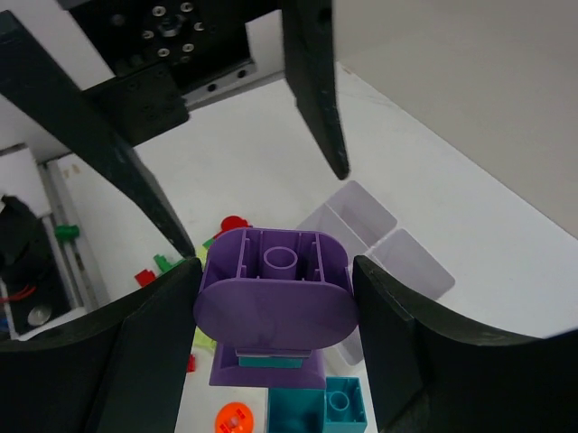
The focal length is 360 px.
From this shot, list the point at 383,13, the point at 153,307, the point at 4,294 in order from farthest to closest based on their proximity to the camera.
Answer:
the point at 383,13 → the point at 4,294 → the point at 153,307

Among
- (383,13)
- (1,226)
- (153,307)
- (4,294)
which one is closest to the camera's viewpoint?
(153,307)

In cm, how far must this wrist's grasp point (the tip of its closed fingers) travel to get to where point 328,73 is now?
9.8

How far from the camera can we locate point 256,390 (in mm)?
453

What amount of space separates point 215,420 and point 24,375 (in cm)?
44.5

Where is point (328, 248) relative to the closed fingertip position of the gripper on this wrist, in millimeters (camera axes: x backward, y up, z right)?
(-2, 7, 21)

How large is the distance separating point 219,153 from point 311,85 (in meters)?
0.559

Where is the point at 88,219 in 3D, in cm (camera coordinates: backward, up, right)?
(-60.9, -0.1, -34.9)

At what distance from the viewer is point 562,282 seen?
555 millimetres

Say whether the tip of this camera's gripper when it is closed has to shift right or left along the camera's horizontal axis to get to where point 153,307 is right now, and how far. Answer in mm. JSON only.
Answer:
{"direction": "left", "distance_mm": 32}

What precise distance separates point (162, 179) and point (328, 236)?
58.3 cm

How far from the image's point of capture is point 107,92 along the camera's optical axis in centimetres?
17.1

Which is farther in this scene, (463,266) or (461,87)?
(461,87)

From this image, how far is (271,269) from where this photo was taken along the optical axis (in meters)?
0.138

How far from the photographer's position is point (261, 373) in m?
0.177

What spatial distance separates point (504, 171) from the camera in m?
0.664

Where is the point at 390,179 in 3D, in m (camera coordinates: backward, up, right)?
(-0.679, 0.074, 0.190)

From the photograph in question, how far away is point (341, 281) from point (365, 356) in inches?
1.29

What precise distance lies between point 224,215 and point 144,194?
456 mm

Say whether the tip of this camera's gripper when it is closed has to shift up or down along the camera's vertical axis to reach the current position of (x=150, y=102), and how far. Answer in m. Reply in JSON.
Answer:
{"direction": "up", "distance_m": 0.081}

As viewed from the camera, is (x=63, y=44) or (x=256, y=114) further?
(x=256, y=114)

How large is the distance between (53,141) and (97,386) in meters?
0.851

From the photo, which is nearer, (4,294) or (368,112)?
(4,294)

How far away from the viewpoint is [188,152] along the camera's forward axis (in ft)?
2.345

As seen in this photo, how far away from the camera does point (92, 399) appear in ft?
0.217

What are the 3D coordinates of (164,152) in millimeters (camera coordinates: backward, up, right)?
(-713, 134, -252)

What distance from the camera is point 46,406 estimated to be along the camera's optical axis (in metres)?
0.057
